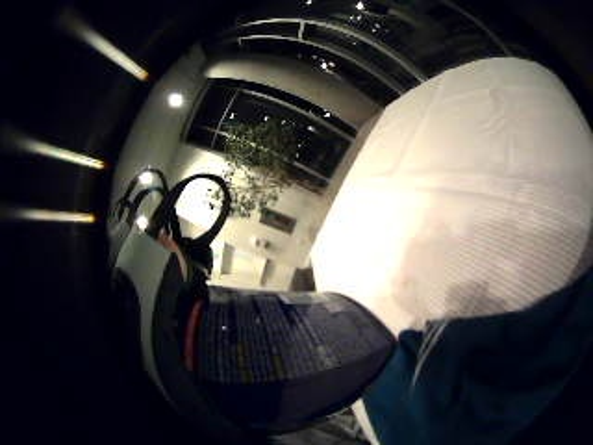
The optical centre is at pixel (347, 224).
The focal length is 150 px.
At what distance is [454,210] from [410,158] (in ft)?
0.646

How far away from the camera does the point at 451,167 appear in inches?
8.09

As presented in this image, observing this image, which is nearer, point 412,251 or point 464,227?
point 464,227

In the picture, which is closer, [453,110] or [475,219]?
[475,219]

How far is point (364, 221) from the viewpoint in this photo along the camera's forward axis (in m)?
0.400

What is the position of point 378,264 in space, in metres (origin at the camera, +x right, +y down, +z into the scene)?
(0.061, 0.078, 0.288)

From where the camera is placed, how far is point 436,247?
18.8 cm

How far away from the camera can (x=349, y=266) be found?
1.251ft

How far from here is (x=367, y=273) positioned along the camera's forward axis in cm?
30.6

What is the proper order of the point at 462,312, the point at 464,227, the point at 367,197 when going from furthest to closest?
the point at 367,197
the point at 464,227
the point at 462,312

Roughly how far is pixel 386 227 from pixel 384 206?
58 mm

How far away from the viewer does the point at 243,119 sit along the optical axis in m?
1.305

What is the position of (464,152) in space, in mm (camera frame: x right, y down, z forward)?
(196, -120, 186)

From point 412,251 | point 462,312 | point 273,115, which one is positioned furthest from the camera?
point 273,115

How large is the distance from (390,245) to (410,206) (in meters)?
0.083

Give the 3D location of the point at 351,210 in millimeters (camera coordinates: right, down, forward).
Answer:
(11, -45, 496)

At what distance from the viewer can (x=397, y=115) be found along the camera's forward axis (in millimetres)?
503

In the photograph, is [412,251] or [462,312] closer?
[462,312]

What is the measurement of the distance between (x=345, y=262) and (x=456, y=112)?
474mm

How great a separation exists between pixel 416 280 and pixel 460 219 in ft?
0.350

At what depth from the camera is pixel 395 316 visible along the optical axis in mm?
200

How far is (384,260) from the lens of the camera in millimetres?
278

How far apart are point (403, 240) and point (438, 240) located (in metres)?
0.072
